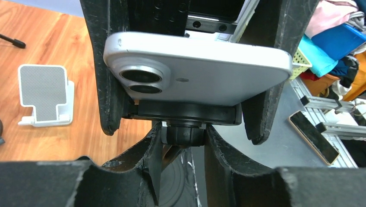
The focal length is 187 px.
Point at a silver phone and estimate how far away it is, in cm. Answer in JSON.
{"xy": [207, 60], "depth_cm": 6.4}
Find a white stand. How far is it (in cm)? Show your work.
Position in the image: (45, 95)
Endpoints: (46, 65), (46, 126)
Size in pixels = 126 − 65 = 61 px
Actual size ≈ 10.5 cm
Depth = focal length × actual size ÷ size in pixels = 187 × 10.5 ÷ 61 = 32.2 cm
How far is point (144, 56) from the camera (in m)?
0.064
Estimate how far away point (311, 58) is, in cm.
71.2
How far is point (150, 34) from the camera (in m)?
0.063
